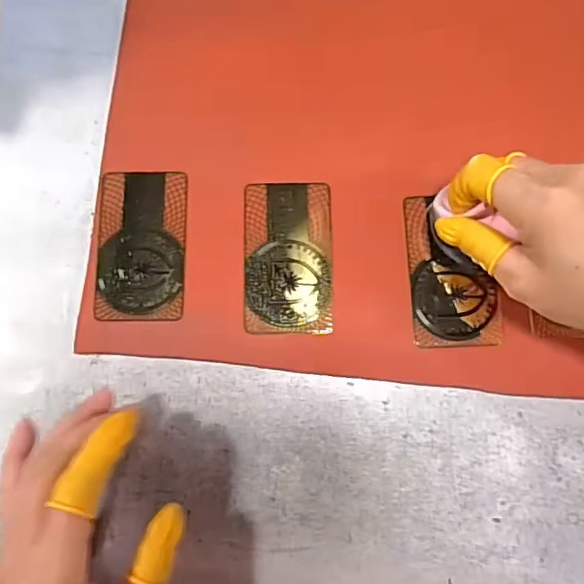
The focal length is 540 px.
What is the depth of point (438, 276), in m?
0.292
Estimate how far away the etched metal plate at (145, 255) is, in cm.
30.2
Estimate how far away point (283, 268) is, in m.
0.299
